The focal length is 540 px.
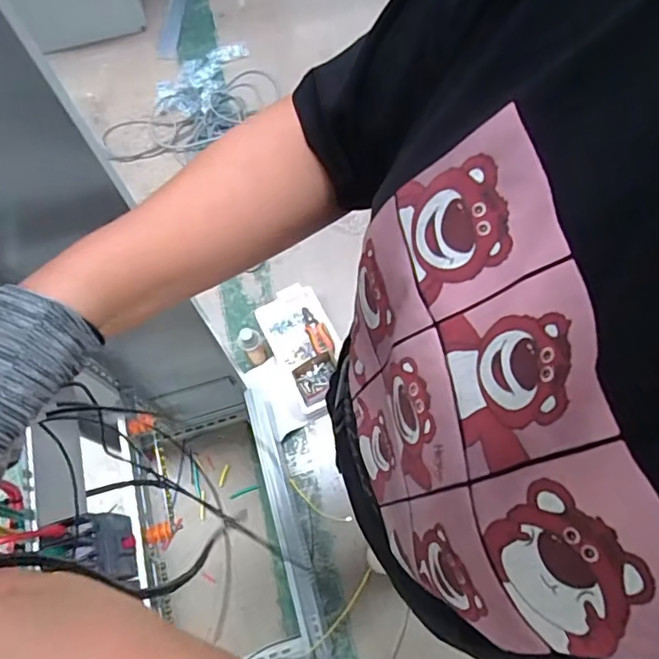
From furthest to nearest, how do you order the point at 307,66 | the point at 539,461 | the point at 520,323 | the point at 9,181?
the point at 307,66 > the point at 9,181 > the point at 520,323 > the point at 539,461

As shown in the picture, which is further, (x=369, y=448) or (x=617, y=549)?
(x=369, y=448)

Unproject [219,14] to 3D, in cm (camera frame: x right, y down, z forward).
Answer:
(-39.5, -113.0, 193.1)

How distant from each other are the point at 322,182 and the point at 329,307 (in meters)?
1.089

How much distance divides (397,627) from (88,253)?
3.805 feet

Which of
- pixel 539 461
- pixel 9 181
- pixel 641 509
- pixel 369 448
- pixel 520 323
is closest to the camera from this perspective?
pixel 641 509

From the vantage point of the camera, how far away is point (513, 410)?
0.669ft

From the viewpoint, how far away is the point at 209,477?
4.326ft

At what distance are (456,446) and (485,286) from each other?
0.067 m

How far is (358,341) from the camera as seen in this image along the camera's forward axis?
316 mm

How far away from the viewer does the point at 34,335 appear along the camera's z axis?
249mm

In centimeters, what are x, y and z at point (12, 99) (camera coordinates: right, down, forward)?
(-27.0, -19.6, 45.8)

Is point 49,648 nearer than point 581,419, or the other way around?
point 581,419

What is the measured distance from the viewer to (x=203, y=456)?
135.1 cm

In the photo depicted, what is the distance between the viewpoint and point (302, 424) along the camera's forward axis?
4.496 ft

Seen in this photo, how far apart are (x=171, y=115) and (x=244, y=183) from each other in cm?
160.2

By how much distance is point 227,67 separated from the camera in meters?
1.823

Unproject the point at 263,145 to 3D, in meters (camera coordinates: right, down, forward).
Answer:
(-0.041, -0.115, 0.335)

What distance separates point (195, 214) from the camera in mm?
314

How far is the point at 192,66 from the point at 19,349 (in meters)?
1.815

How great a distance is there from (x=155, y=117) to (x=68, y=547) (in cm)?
149.6

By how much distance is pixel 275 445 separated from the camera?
1.336 meters

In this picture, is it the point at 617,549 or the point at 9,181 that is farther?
the point at 9,181
